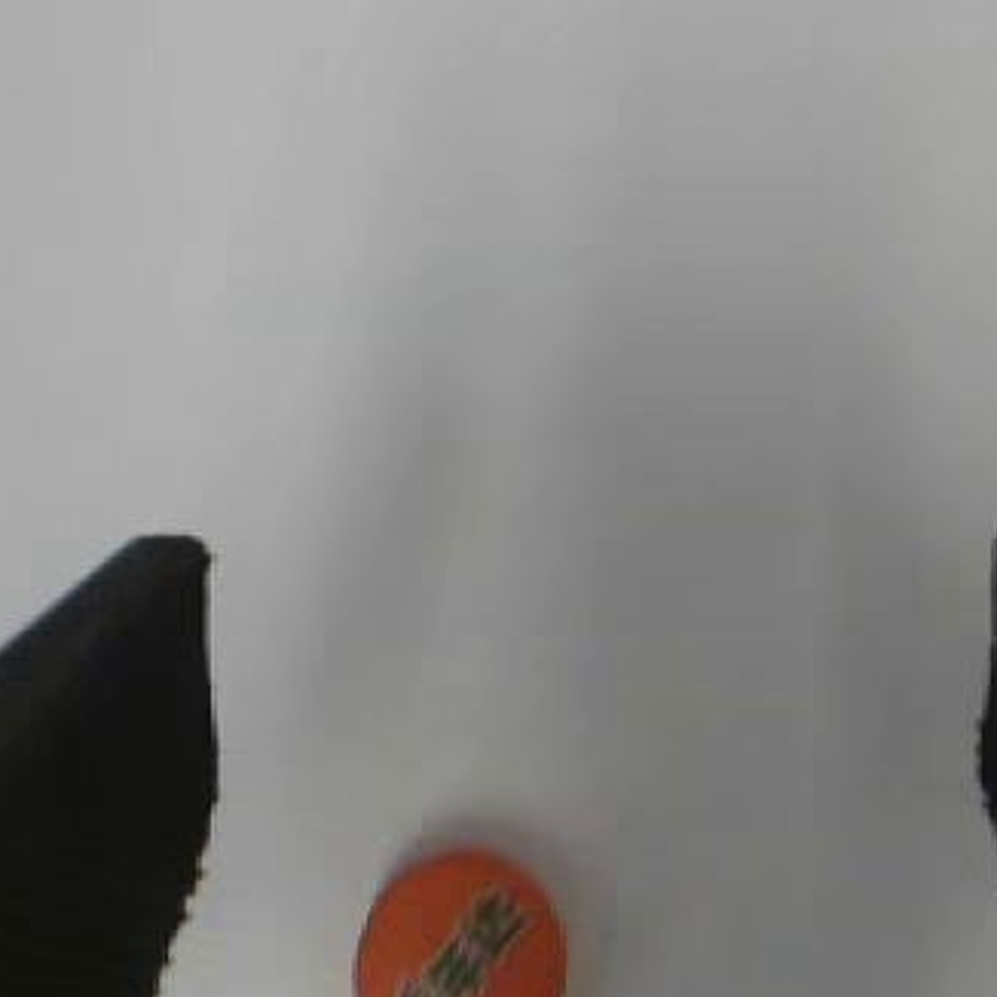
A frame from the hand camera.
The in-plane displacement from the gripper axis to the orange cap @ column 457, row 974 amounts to 2.0cm left and 8.8cm down.
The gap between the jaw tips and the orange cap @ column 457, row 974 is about 10.2cm.
